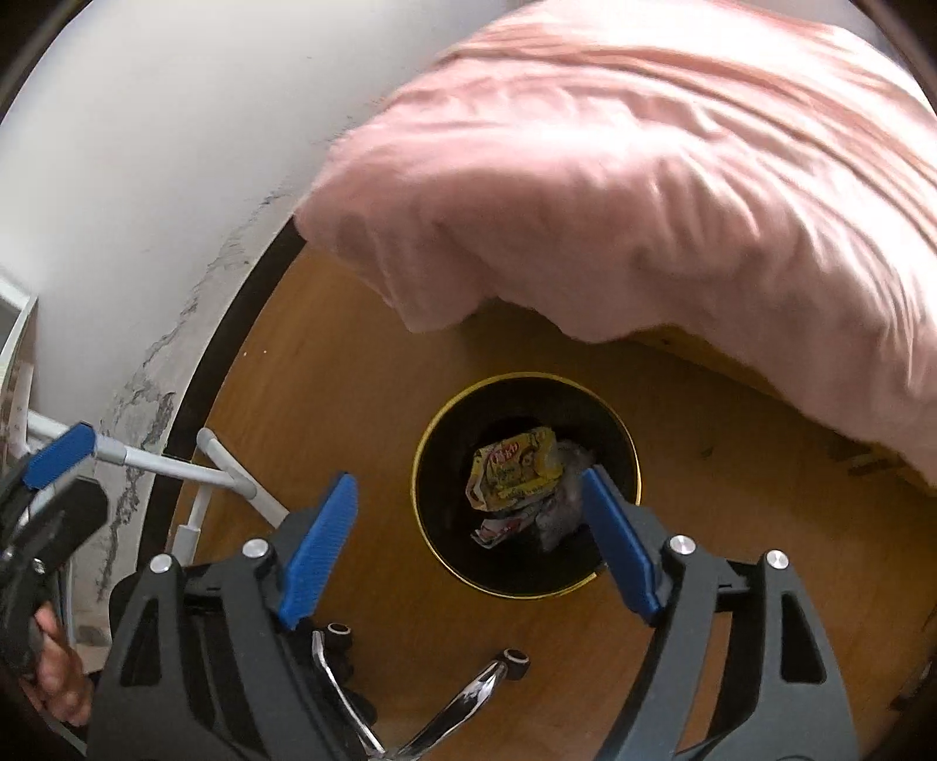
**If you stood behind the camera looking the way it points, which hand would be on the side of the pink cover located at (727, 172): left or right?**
right

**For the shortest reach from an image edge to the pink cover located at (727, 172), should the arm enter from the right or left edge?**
right

